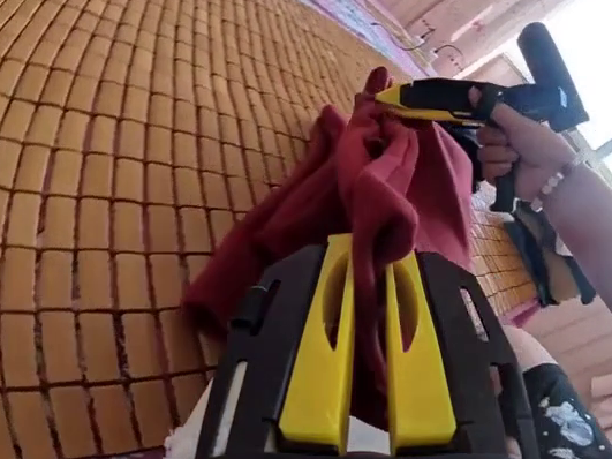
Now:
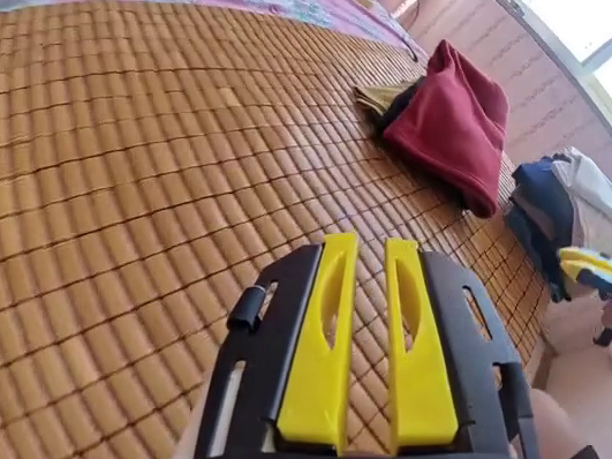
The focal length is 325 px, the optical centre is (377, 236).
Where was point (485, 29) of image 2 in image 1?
hidden
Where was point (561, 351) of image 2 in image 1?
hidden
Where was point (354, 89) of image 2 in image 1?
hidden
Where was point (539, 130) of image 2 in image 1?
hidden
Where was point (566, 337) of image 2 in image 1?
hidden
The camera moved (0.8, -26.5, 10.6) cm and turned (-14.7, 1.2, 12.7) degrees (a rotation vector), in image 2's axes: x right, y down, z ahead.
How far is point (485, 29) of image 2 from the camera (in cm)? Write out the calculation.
Match in image 1: hidden, so can't triangulate
Estimated depth ~ 124.8 cm
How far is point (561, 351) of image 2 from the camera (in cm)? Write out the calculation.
Match in image 1: hidden, so can't triangulate
Estimated depth ~ 154.5 cm
